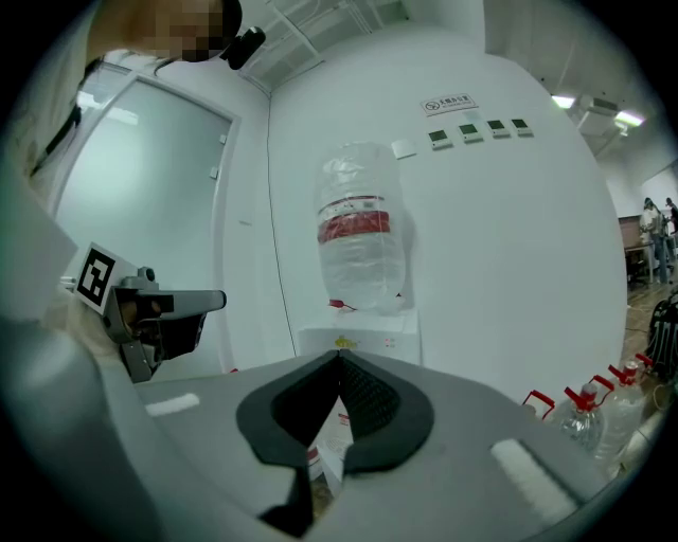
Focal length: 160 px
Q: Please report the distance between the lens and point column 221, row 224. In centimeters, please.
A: Depth: 84 centimeters.
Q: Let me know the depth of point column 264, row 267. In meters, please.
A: It's 0.92 meters away.
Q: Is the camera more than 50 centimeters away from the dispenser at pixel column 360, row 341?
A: Nope.
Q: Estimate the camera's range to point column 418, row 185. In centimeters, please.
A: Somewhere near 54 centimeters.
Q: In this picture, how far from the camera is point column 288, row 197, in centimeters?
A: I'd estimate 85 centimeters.
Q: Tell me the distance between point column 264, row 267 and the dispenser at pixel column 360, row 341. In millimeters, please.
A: Roughly 795 millimeters.
